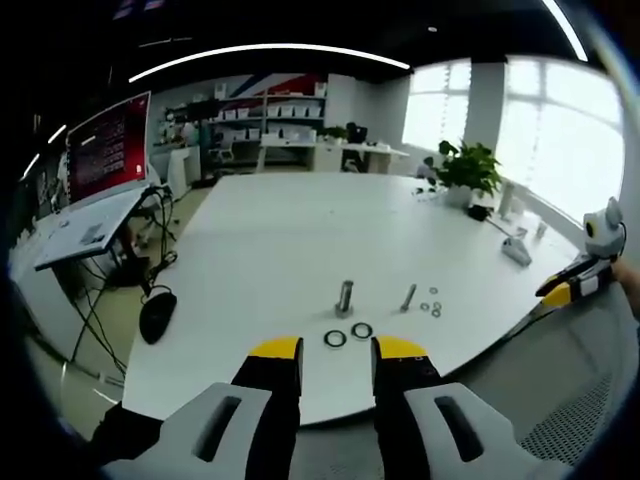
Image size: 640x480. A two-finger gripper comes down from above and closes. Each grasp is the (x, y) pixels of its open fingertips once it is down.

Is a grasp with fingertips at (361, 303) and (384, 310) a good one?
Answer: No

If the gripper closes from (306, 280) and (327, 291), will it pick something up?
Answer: No

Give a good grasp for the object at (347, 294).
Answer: [[334, 295], [356, 299]]

